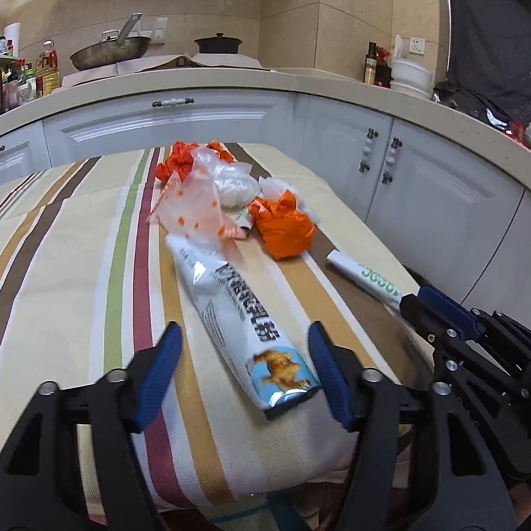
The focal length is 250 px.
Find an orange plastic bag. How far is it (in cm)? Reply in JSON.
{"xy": [286, 231], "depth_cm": 18.2}
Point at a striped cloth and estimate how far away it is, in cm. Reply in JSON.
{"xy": [51, 279], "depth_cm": 16.6}
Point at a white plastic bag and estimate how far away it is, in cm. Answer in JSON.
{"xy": [237, 188], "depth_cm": 23.7}
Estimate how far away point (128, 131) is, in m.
0.59
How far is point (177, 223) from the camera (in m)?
0.18
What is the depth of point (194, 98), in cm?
60.8
